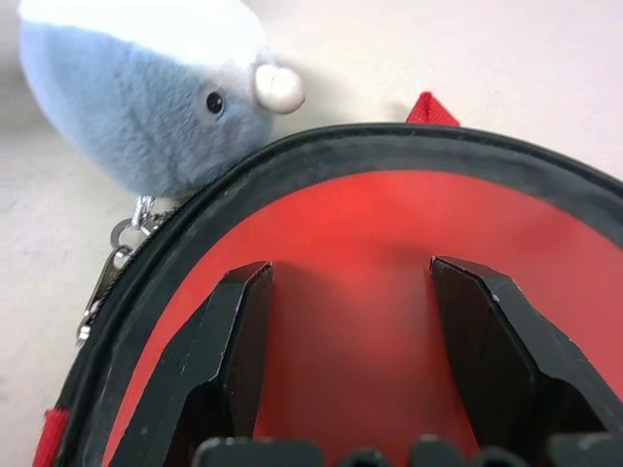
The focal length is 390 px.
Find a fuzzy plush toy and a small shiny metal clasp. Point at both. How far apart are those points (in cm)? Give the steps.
Fuzzy plush toy: at (147, 106), depth ≈ 10.0 cm
Small shiny metal clasp: at (123, 238), depth ≈ 13.2 cm
Difference across the image ≈ 4.1 cm
Depth difference = 13.2 − 10.0 = 3.2 cm
Total distance = √(difference across the image² + depth difference²) = √(4.1² + 3.2²) = 5.2 cm
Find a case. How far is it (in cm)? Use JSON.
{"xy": [390, 252], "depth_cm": 11.5}
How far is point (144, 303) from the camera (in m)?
0.106
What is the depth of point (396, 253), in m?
0.115
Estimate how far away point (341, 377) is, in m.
0.096
